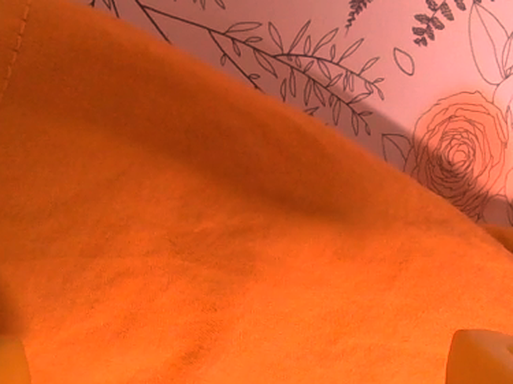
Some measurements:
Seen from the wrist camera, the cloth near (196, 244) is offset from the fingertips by 0.9 cm left.
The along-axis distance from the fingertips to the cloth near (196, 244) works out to 2.5 cm.
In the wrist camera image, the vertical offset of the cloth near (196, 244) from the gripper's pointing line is 0.7 cm up.
